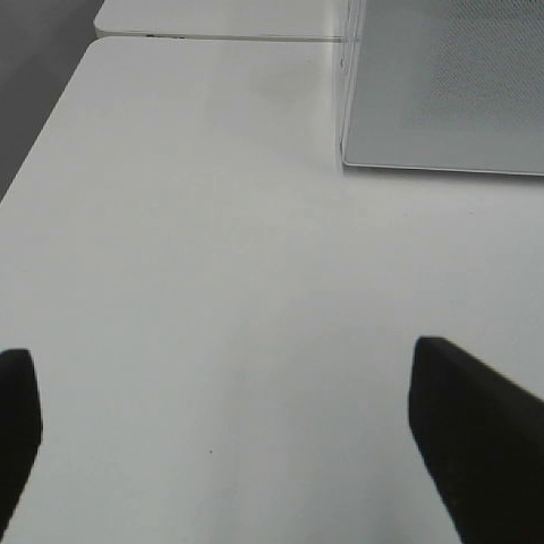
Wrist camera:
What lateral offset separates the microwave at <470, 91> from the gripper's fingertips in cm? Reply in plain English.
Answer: With respect to the gripper tips, the lateral displacement of the microwave at <470, 91> is 18.8 centimeters right.
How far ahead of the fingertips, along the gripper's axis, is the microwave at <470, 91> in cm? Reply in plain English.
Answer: Along where the gripper points, the separation between its tips and the microwave at <470, 91> is 33.7 centimeters.
